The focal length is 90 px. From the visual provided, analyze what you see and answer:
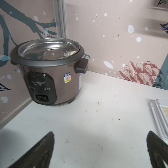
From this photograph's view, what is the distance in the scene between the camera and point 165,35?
35.5cm

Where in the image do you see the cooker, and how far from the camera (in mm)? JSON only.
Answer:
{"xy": [49, 71], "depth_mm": 244}

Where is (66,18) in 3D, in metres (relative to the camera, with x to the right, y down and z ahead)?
(-0.082, -0.307, 0.490)

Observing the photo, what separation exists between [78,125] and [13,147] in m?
0.159

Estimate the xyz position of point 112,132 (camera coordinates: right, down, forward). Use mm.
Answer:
(86, 136, 276)

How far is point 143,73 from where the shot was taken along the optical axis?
46.2 centimetres

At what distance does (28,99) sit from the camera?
1.445ft

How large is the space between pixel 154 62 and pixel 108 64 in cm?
23.7

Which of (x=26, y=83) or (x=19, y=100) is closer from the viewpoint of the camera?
(x=26, y=83)

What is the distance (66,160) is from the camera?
0.748 ft

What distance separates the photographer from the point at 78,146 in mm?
251

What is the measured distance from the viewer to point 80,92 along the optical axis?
1.359 feet

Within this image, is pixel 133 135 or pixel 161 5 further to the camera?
pixel 161 5

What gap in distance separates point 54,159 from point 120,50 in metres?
0.471

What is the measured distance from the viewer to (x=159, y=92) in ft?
1.339

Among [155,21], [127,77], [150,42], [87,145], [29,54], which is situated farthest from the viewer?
[127,77]

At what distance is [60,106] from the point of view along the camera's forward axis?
1.172 ft

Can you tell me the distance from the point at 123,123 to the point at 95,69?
1.126 ft
